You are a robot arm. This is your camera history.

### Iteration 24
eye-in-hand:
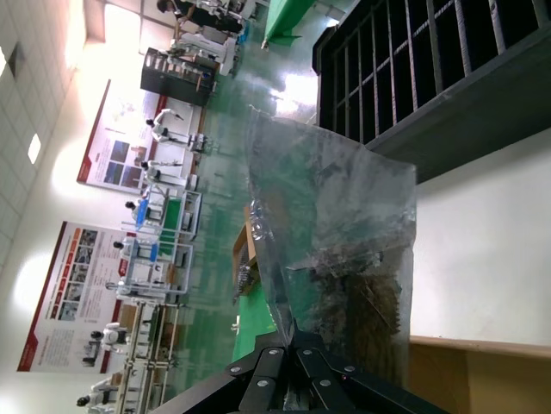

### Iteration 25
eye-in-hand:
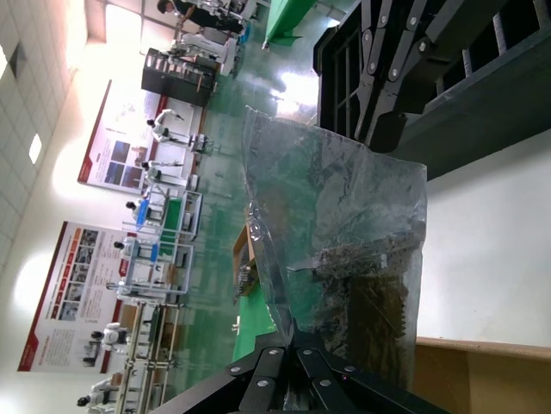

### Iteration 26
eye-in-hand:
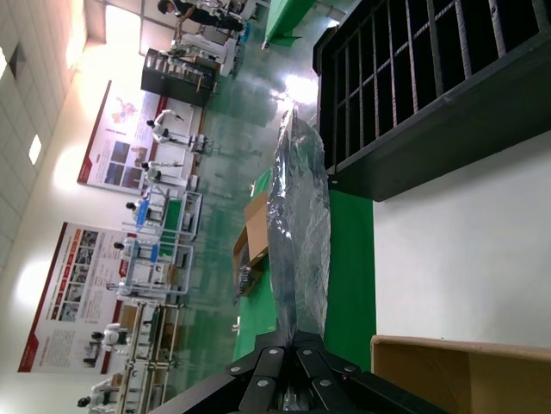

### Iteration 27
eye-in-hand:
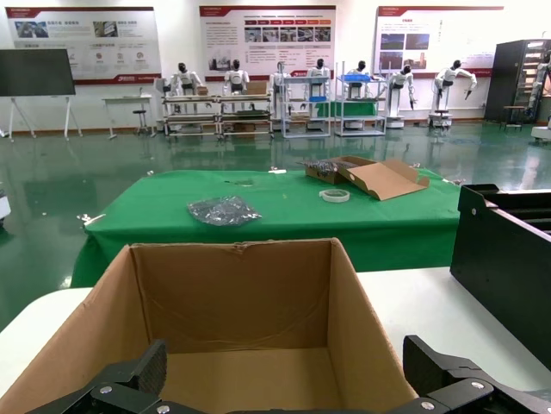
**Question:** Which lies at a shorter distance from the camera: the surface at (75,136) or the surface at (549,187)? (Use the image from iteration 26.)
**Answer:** the surface at (549,187)

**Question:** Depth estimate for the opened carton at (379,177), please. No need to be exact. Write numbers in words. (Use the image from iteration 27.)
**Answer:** one hundred sixteen centimetres

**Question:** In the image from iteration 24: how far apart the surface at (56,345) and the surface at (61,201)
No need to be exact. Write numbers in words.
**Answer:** two hundred seventy-six centimetres

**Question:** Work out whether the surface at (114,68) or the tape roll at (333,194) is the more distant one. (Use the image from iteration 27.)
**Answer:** the surface at (114,68)

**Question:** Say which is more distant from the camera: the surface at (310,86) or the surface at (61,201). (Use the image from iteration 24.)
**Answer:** the surface at (61,201)

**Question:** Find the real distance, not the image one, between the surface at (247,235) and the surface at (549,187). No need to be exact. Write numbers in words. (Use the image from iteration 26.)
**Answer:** one hundred one centimetres

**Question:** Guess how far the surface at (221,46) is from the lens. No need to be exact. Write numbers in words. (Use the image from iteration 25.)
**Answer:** six hundred twenty centimetres

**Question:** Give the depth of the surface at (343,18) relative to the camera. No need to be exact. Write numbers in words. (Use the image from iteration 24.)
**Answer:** sixty-five centimetres

